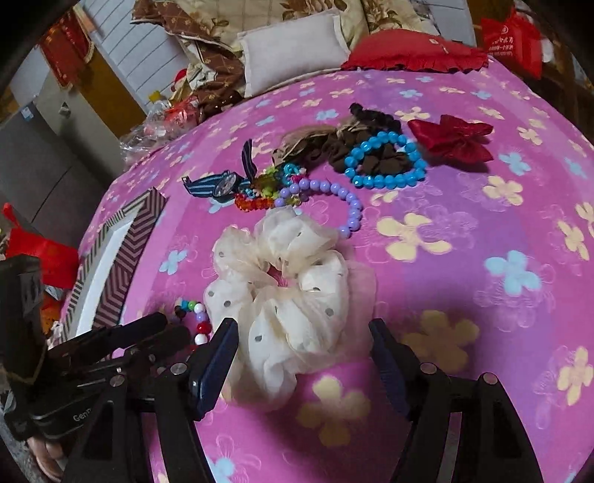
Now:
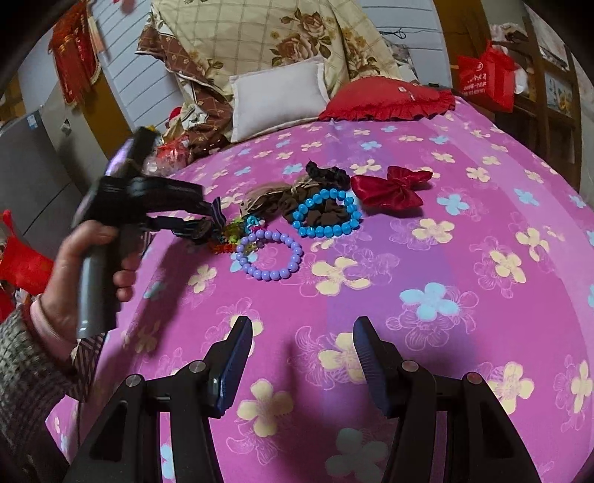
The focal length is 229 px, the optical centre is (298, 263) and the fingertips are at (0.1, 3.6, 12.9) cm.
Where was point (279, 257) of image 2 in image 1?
[331, 212]
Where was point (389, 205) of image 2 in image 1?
[454, 156]
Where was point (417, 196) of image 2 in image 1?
[483, 148]
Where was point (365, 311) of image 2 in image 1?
[450, 282]
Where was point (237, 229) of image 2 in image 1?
[272, 180]
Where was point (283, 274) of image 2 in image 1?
[343, 232]
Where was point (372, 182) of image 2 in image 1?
[433, 128]
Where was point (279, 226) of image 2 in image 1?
[326, 175]
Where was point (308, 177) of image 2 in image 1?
[355, 120]
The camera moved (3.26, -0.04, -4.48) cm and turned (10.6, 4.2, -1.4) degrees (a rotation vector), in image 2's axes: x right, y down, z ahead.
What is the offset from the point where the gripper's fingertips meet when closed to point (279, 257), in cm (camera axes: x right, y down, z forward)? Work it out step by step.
Match in image 1: (331, 212)
Lens distortion: small
Corrected for the turn = (331, 212) rotated by (-10.6, -4.2, 1.4) degrees = (314, 256)
Disparity in x = 314 - 279 = 35 px
Pixels from centre = 314 - 298 = 16 px
Depth = (focal length × move right - pixels from centre × move ahead) / disparity = (229 × 3.26 - 16 × (-4.48)) / 35 = (746.54 - (-71.68)) / 35 = 818.22 / 35 = 23.4 cm
Right of the camera = (x - centre x) × depth / focal length = (279 - 298) × 23.4 / 229 = -1.9 cm
Down from the camera = (y - centre y) × depth / focal length = (257 - 263) × 23.4 / 229 = -0.6 cm
From the fingertips = (right, down, depth) - fingertips = (-1.9, -0.6, 23.4) - (0.1, 3.6, 12.9) = (-2.0, -4.2, 10.5) cm
Would the fingertips close on that exact spot? no
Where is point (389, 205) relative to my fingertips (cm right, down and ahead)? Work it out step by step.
Match in image 1: (454, 156)
Lens distortion: too large to triangulate
Depth by eye ≈ 21.1 cm
Right of the camera ≈ 9.1 cm
Down from the camera ≈ -5.8 cm
From the fingertips = (right, down, depth) - fingertips = (9.1, -5.8, 21.1) - (0.1, 3.6, 12.9) = (9.0, -9.4, 8.2) cm
Would the fingertips close on that exact spot? no
